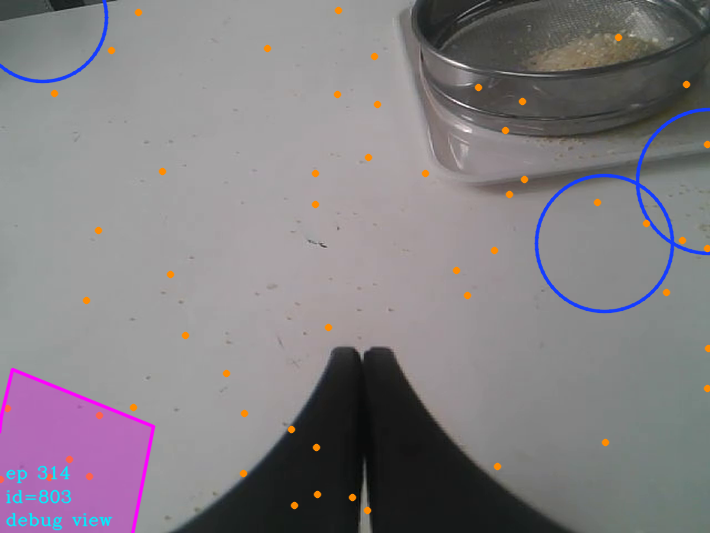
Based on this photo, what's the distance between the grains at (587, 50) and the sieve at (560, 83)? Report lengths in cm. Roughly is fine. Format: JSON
{"result_cm": 11}
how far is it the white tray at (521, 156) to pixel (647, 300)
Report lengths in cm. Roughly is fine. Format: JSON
{"result_cm": 12}
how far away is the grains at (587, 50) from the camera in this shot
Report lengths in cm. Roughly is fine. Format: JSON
{"result_cm": 41}
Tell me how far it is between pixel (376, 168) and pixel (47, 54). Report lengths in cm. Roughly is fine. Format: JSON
{"result_cm": 42}
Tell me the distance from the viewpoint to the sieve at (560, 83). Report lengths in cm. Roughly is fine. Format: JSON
{"result_cm": 32}
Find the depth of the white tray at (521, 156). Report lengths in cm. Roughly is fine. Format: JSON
{"result_cm": 35}
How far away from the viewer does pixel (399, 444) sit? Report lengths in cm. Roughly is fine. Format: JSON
{"result_cm": 8}
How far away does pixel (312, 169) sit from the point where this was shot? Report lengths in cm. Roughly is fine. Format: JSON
{"result_cm": 38}
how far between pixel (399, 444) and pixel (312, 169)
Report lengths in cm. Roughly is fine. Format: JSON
{"result_cm": 31}
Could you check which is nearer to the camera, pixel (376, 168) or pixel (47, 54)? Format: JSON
{"result": "pixel (376, 168)"}
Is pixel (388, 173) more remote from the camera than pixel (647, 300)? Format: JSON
{"result": true}
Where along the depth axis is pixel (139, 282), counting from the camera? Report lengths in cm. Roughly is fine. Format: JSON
{"result_cm": 32}
